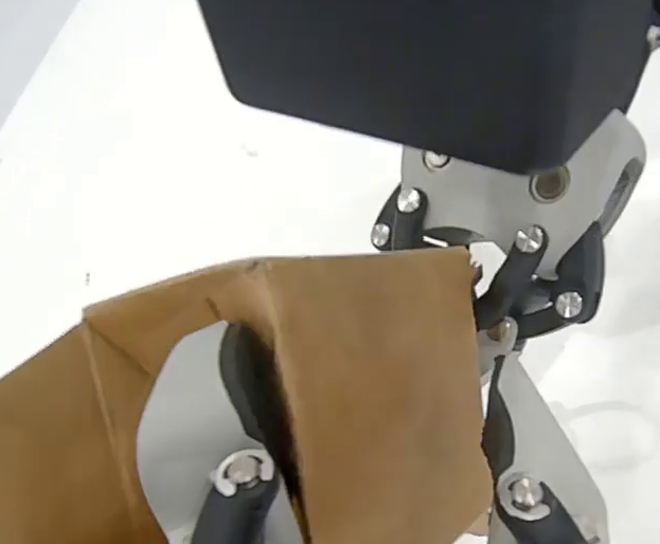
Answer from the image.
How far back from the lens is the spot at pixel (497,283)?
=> Approx. 15.6 cm
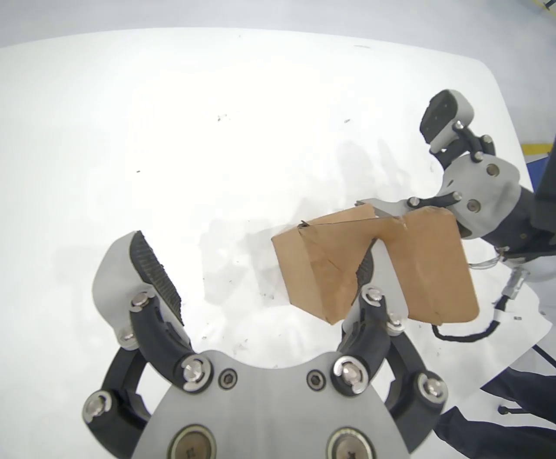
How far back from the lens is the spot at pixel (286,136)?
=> Approx. 26.5 cm
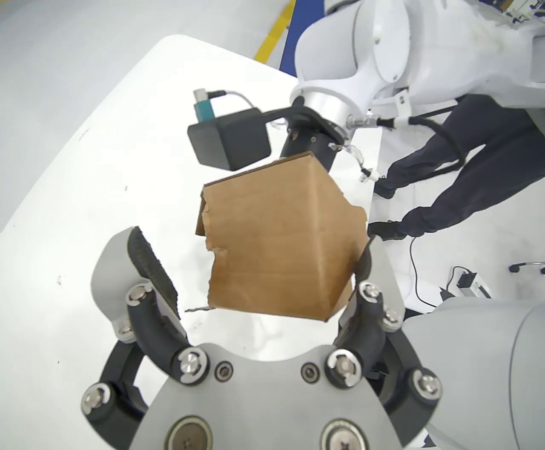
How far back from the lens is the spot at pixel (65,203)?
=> Approx. 32.2 cm
